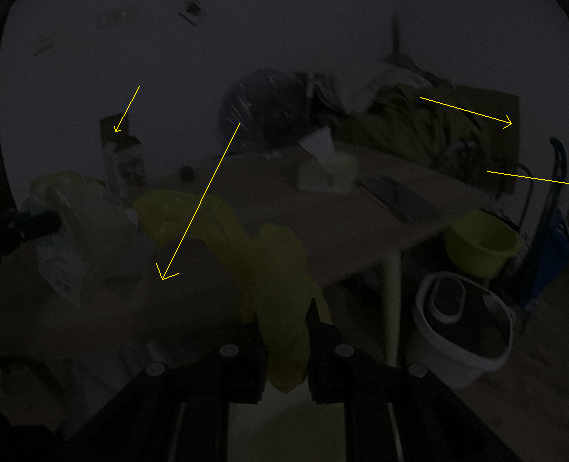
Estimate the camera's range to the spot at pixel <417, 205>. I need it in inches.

13.2

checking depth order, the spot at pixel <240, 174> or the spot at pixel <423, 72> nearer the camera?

spot at pixel <240, 174>

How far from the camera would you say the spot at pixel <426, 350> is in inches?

23.5

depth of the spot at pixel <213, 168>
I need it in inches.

25.6

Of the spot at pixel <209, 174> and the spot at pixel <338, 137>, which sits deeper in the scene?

spot at pixel <338, 137>

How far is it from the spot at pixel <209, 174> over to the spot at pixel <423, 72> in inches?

54.9

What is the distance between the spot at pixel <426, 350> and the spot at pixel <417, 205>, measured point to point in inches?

21.7

